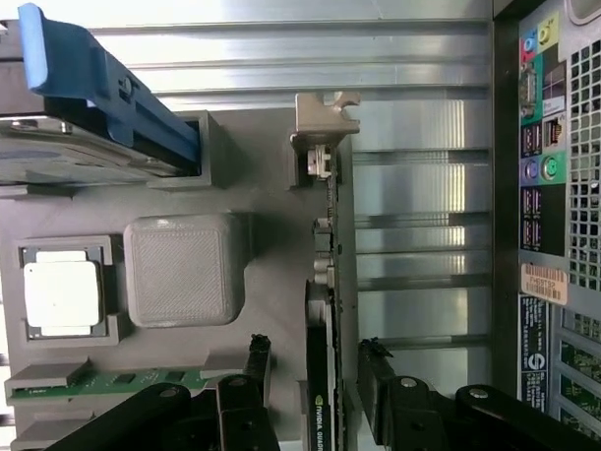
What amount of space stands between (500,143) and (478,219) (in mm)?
48

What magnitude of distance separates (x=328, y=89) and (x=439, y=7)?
85 mm

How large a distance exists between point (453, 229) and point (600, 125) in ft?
0.31

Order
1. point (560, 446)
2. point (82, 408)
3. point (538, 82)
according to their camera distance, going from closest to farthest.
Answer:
1. point (560, 446)
2. point (538, 82)
3. point (82, 408)

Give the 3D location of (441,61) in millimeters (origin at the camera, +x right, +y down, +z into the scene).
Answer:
(87, -102, 241)

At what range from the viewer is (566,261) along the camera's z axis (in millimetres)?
193

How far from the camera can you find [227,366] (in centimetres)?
21.9

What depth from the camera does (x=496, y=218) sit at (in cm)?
23.0

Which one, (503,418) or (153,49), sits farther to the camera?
(153,49)

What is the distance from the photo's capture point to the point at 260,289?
238 mm

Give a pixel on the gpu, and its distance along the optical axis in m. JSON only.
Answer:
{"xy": [323, 321], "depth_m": 0.165}

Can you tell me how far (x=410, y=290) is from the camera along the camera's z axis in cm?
24.8

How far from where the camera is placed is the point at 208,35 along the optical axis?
0.24m

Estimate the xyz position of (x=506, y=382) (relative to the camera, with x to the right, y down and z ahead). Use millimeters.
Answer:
(128, 98, 237)

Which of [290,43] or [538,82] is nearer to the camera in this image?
[538,82]

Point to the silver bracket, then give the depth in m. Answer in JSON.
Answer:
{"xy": [325, 125], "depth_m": 0.116}

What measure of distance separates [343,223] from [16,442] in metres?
0.23

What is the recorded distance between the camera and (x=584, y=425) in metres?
0.21

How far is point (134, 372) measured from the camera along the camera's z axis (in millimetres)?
232
